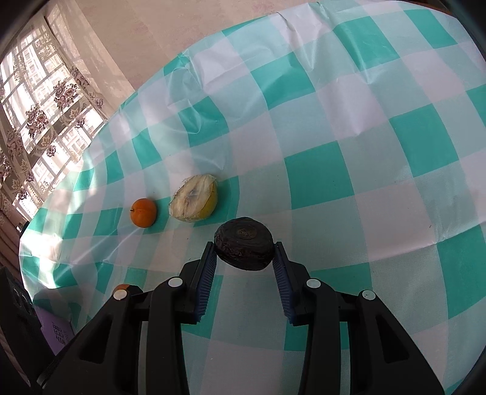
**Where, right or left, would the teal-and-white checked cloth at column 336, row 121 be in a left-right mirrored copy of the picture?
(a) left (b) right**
(a) left

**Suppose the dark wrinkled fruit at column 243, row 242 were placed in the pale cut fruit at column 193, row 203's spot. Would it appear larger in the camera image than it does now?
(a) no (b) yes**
(a) no

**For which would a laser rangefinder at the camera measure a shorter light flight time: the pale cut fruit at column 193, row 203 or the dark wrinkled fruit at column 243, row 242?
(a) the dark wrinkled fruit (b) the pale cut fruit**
(a) the dark wrinkled fruit

